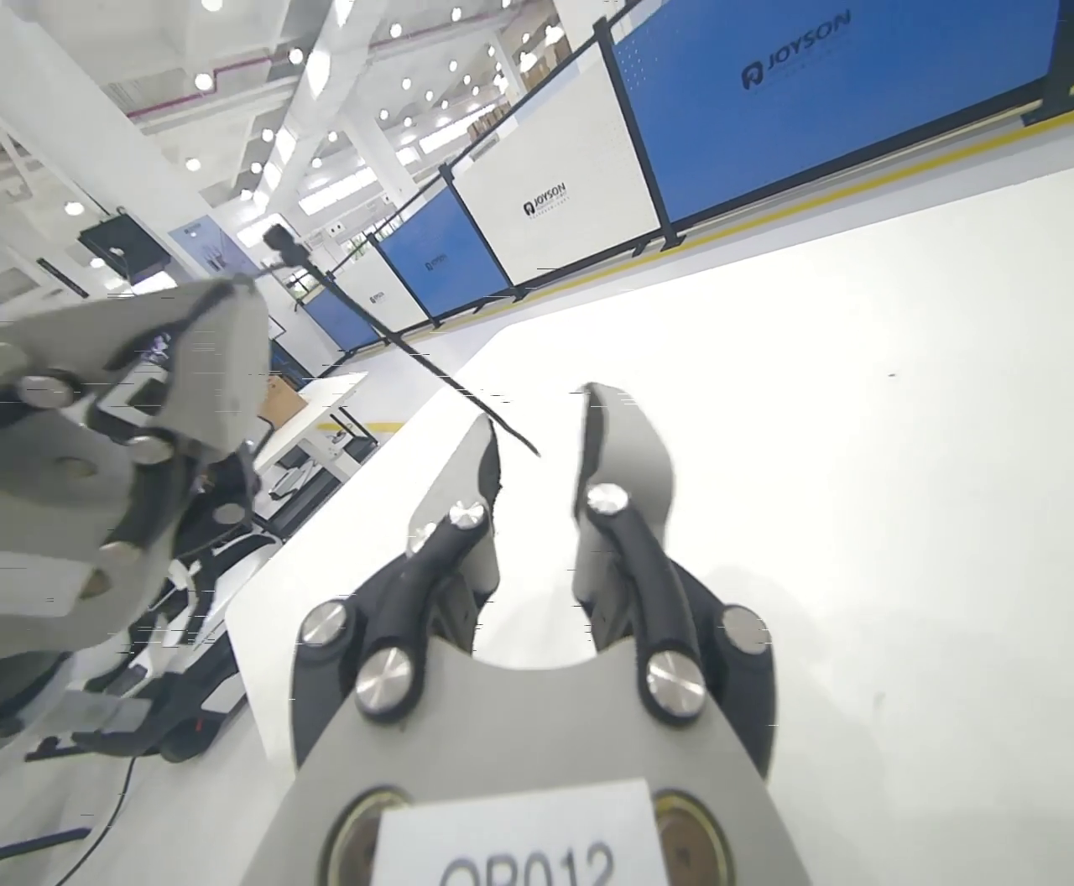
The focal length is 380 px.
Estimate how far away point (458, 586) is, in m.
0.078
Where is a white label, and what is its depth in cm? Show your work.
Location: (594, 835)
Edges: (379, 832), (656, 832)
Apparent size = 656 − 379 = 277 px
Physical size ≈ 3.2 cm
Distance = focal length × physical size / apparent size = 380 × 3.2 / 277 = 4.4 cm
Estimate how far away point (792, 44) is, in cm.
153.9
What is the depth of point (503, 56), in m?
4.981
